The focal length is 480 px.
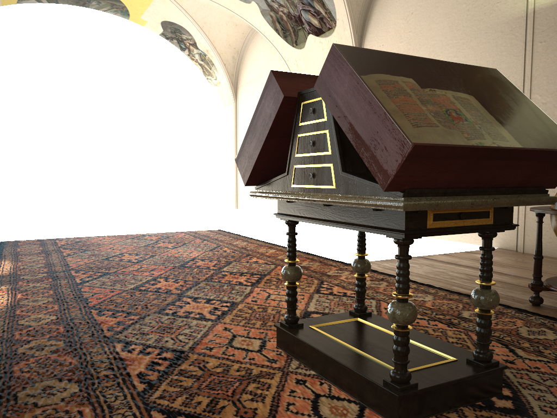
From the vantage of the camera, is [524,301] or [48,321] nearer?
[48,321]

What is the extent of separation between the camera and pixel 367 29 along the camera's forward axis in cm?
1183

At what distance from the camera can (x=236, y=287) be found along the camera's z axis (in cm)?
556

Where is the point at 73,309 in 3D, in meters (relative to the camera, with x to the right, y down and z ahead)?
(-1.96, 0.87, 4.61)

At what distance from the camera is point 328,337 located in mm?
3286

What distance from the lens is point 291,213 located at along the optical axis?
334cm

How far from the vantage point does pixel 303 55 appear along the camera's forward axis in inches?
547

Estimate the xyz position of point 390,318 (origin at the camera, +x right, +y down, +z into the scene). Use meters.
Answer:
(0.58, 0.51, 2.48)

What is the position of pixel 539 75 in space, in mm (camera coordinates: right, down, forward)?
(4276, -2339, 7907)

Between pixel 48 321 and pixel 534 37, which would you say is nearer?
pixel 48 321

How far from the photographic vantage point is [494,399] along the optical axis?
9.05ft

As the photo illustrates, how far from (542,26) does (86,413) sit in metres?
8.55

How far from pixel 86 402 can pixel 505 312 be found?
3694mm

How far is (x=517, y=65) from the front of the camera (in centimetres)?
835

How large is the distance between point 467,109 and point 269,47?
15.0 m

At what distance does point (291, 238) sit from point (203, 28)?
1540 cm

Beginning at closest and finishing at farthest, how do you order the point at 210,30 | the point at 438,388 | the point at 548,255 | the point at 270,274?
the point at 438,388, the point at 270,274, the point at 548,255, the point at 210,30

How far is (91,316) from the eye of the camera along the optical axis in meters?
4.40

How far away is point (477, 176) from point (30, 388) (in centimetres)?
280

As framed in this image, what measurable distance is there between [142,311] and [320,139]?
2.70 m

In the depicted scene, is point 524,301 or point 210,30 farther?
point 210,30

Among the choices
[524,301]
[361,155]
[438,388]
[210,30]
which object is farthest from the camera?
[210,30]

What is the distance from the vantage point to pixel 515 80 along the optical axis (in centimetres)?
839
